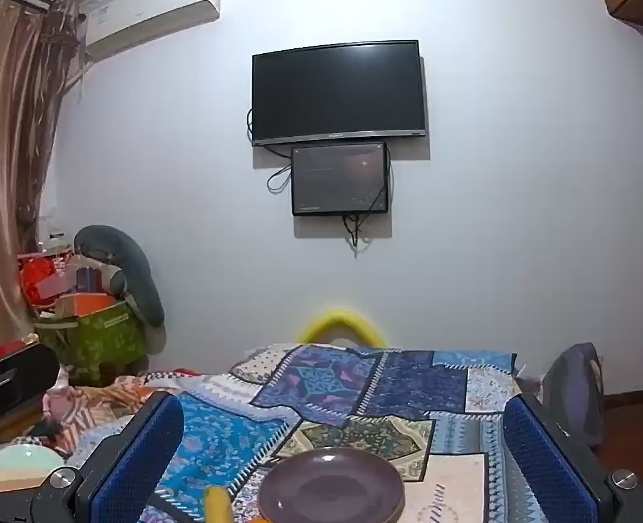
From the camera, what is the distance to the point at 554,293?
144.4 cm

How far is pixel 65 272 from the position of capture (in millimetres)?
1517

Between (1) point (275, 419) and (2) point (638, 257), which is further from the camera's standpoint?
(2) point (638, 257)

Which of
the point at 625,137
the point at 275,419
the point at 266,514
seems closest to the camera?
the point at 266,514

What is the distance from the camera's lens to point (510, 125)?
1408 mm

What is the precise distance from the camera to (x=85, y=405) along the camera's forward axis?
36.06 inches

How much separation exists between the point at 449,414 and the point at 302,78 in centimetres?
139.7

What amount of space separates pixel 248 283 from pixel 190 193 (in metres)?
0.508

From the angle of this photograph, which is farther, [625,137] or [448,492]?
[625,137]

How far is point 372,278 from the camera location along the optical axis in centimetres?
159.5

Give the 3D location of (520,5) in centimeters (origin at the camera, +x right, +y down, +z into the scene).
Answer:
(90.4, -122.8, 131.8)

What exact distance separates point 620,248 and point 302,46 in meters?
1.710

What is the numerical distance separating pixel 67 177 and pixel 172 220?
846 mm

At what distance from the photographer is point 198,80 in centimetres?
165.0

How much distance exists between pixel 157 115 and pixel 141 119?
0.345ft

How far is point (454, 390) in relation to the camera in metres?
0.710

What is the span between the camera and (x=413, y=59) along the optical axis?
1.401 meters

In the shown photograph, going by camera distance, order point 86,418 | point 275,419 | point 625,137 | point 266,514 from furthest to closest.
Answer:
point 625,137, point 86,418, point 275,419, point 266,514

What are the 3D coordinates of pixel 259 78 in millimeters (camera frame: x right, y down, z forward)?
(-274, -802, 1526)

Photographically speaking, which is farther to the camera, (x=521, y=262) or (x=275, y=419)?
(x=521, y=262)

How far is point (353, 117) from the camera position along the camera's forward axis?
1.473 metres

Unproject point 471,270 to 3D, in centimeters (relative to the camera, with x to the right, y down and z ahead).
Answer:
(62.3, 3.0, 151.0)

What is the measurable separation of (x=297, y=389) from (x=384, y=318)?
927 millimetres
